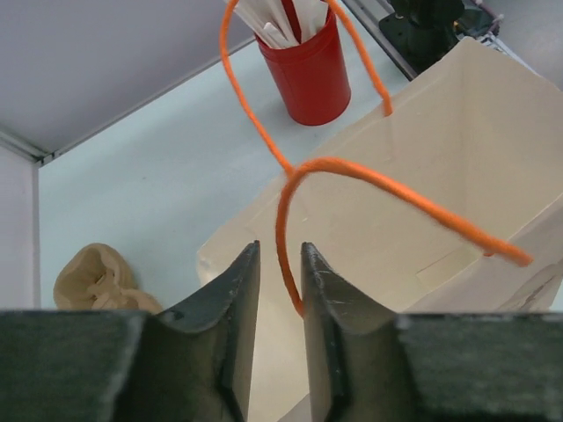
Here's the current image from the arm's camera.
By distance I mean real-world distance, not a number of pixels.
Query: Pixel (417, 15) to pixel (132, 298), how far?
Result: 0.52 meters
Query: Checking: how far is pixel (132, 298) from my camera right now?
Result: 0.45 meters
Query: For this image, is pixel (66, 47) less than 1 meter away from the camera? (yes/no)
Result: Yes
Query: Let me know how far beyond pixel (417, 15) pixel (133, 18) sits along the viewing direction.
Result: 0.19 meters
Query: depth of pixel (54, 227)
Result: 0.64 meters
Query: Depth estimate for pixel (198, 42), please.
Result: 0.70 meters
